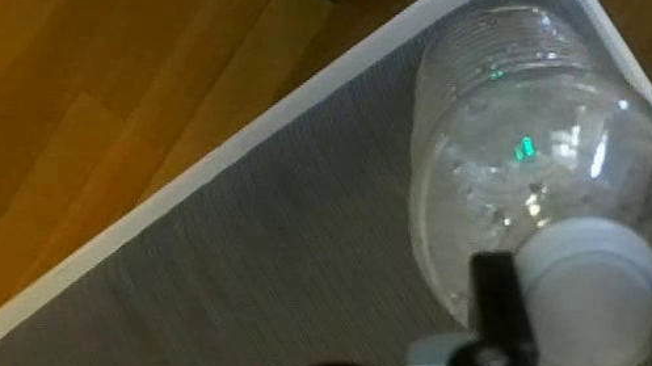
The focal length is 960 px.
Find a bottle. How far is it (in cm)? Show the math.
Location: (556, 179)
Endpoints: (436, 295), (644, 99)
Span in pixels = sqrt((644 - 436)^2 + (295 - 99)^2) = 286 px
Real span ≈ 5.6 cm
Distance = focal length * real span / span in pixels = 960 * 5.6 / 286 = 18.8 cm
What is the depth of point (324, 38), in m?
0.963
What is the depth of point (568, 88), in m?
0.188
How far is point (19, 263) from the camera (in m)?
1.026
